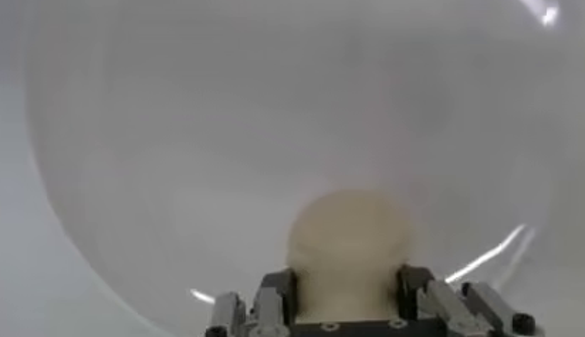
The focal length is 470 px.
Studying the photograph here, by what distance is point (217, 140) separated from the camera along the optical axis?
0.284m

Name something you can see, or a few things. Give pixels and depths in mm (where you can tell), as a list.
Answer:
- bun [351, 236]
- plate [220, 87]: 283 mm

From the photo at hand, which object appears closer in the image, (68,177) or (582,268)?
(68,177)

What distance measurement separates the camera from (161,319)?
0.922ft

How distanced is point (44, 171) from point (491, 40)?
0.283 m

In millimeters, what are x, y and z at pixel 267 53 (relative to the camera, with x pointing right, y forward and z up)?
(-14, 285, 69)

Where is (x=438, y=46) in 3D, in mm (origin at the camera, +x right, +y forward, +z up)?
(93, 291, 77)

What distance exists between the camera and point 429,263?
29.3 cm

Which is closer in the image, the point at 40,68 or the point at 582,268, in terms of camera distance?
the point at 40,68

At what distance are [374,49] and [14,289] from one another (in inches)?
10.07

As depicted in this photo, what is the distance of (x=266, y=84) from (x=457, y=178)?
13.5 cm

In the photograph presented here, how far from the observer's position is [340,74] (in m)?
0.289

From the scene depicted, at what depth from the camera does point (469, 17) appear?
0.291m

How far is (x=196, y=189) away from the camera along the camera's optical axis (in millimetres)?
283

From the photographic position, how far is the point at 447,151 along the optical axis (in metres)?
0.294

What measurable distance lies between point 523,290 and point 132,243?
0.250 meters

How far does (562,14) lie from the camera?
0.301 m
